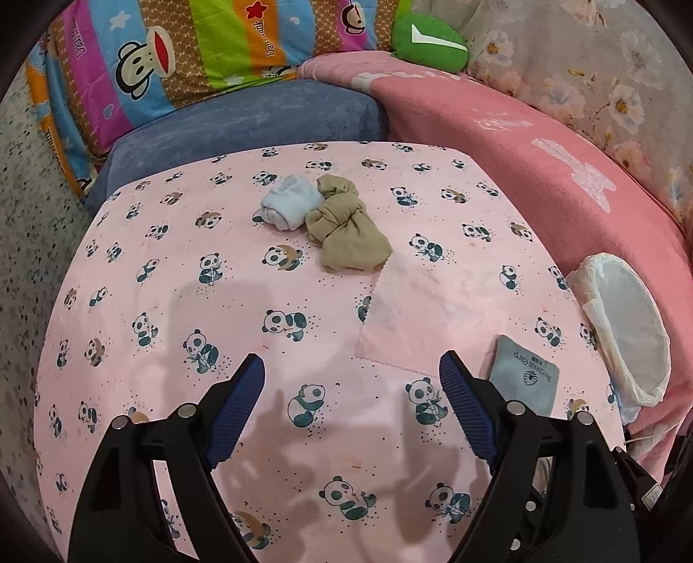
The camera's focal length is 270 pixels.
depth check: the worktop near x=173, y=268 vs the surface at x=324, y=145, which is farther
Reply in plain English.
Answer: Comparing the worktop near x=173, y=268 with the surface at x=324, y=145, the object at greater depth is the surface at x=324, y=145.
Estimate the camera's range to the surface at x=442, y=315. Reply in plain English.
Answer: The picture puts the surface at x=442, y=315 at a depth of 216 millimeters.
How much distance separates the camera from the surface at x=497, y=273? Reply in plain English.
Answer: The camera is separated from the surface at x=497, y=273 by 247 millimeters.
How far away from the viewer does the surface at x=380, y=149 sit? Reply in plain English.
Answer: The depth of the surface at x=380, y=149 is 378 millimeters.
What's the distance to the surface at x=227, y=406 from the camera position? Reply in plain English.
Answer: The distance from the camera to the surface at x=227, y=406 comes out to 77 millimeters.
